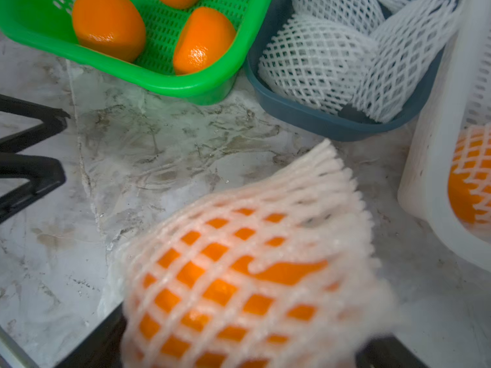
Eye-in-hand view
Right now, the white basket at column 422, row 181 is 0.12 meters from the gripper tips.
